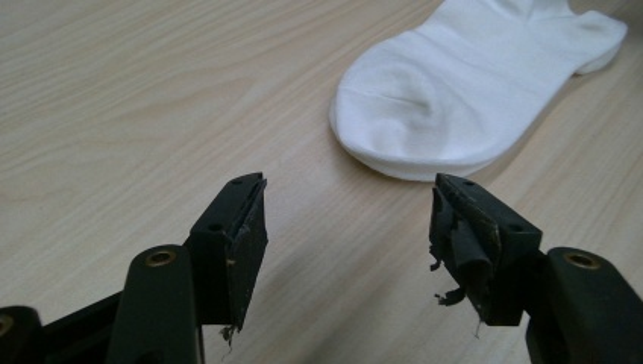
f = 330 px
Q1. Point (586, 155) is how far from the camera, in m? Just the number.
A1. 0.15

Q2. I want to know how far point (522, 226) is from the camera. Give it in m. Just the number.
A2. 0.07

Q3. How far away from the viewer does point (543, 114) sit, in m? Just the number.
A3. 0.17

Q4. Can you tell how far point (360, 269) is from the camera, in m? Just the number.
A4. 0.12

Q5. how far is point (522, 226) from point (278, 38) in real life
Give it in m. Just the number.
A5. 0.17

